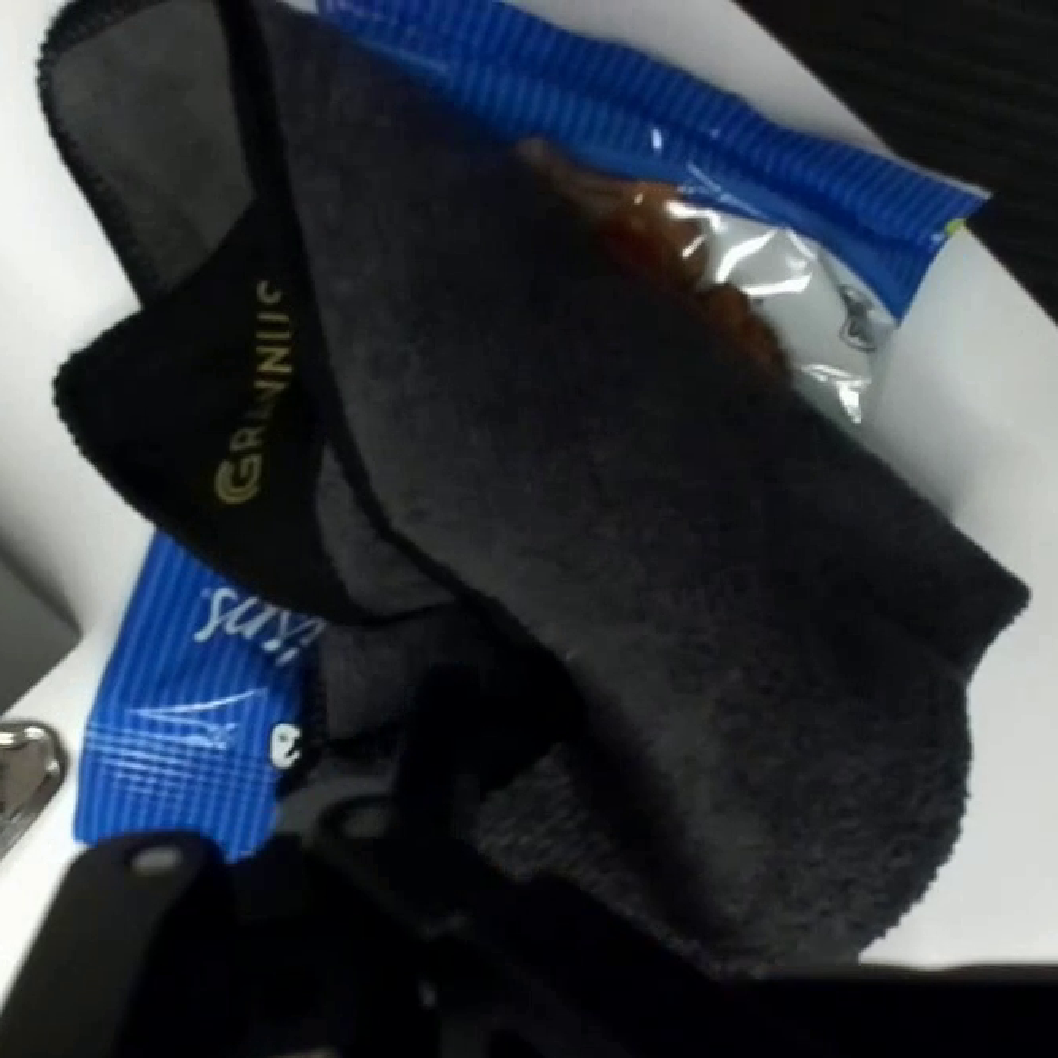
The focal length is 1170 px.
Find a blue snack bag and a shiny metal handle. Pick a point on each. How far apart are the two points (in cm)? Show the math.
Blue snack bag: pixel (193, 736), depth ≈ 23.7 cm
Shiny metal handle: pixel (8, 776), depth ≈ 24.9 cm
Offset across the image ≈ 4.4 cm
Depth offset = 24.9 − 23.7 = 1.2 cm
Distance = √(offset across the image² + depth offset²) = √(4.4² + 1.2²) = 4.6 cm
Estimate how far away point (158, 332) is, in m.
0.233
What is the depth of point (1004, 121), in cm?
102.7
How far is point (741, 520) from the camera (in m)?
0.204
